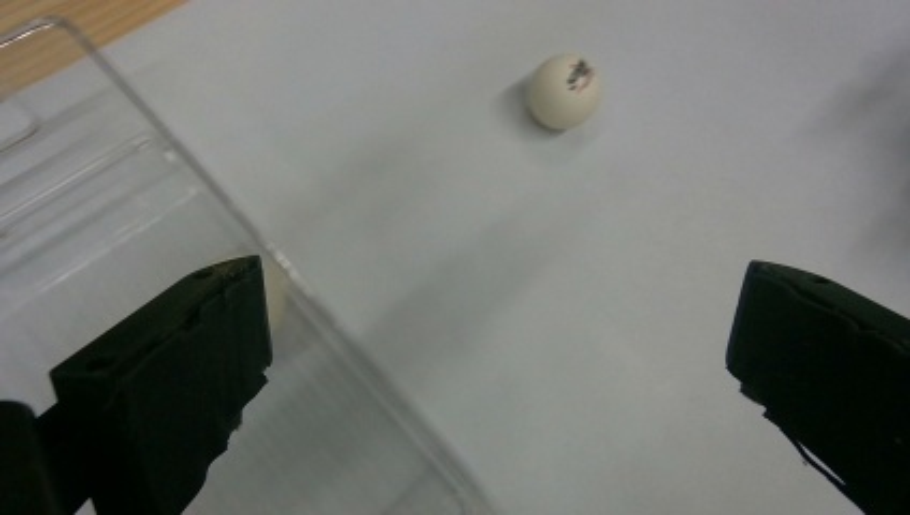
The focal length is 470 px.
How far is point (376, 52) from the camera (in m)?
0.275
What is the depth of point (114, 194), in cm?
23.2
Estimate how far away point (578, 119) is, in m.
0.253
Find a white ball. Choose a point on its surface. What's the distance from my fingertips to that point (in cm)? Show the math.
Where the fingertips would meet: at (494, 288), depth ~ 11.4 cm
White ball: at (563, 89), depth ~ 24.2 cm
Forward = object depth - fingertip depth = 24.2 - 11.4 = 12.8 cm
Right of the fingertips ~ 4.7 cm
Down from the fingertips ~ -9.5 cm
Total distance = sqrt(forward**2 + right**2 + down**2) = sqrt(12.8**2 + 4.7**2 + (-9.5)**2) = 16.6 cm
